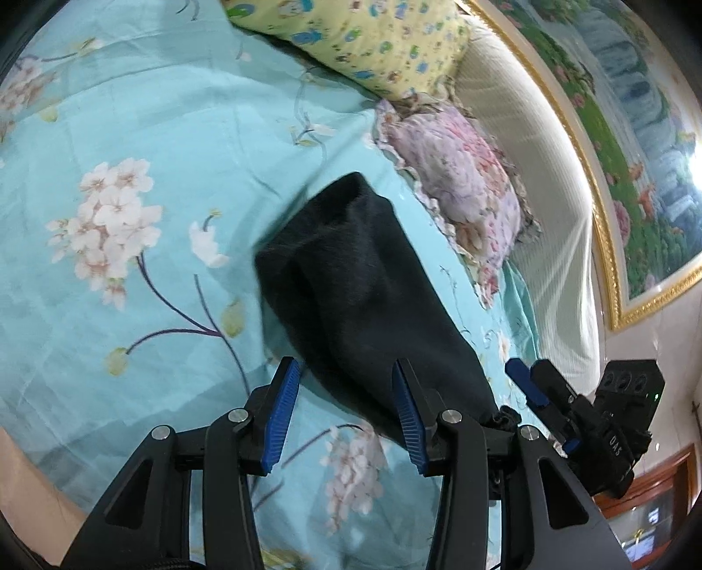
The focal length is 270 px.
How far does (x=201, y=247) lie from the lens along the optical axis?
119 millimetres

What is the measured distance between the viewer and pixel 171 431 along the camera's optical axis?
65 millimetres

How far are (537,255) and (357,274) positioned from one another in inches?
26.70

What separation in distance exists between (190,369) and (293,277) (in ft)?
0.221

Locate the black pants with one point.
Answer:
[360,285]

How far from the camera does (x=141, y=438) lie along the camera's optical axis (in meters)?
0.072

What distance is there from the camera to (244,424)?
0.072 meters

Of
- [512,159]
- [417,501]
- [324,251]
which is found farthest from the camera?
[512,159]

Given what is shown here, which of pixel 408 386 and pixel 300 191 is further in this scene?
pixel 300 191

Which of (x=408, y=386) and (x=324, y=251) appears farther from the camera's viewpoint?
(x=324, y=251)

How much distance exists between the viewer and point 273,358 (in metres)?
0.131

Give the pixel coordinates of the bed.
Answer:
(132, 110)

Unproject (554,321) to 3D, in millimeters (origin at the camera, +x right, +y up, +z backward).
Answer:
(667, -80, -674)

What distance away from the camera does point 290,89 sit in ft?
0.725

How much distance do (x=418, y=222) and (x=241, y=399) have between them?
0.346m

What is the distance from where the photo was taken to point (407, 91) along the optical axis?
0.370 m

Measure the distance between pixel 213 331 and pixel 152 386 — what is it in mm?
39

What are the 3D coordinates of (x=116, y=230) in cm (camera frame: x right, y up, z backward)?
(-10.1, 2.9, -8.6)

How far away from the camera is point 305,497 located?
0.369 feet
